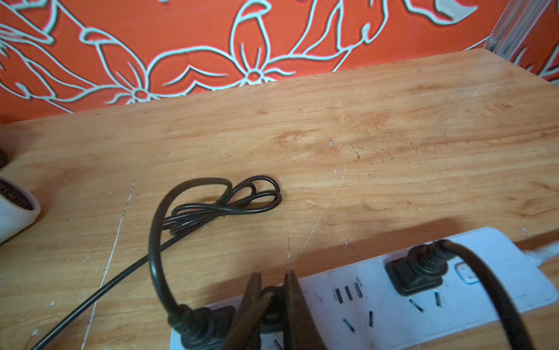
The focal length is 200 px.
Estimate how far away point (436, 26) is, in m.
0.367
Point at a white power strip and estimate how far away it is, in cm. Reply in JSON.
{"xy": [364, 316], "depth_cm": 11.6}
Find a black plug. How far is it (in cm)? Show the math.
Pixel: (416, 272)
Opposite edges: (413, 247), (431, 288)
Apparent size = sqrt((431 - 413)**2 + (288 - 247)**2) = 45 px
Real size ~ 2.7 cm
Depth = focal length * real size / apparent size = 200 * 2.7 / 45 = 12.0 cm
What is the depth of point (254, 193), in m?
0.209
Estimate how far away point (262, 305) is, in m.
0.074
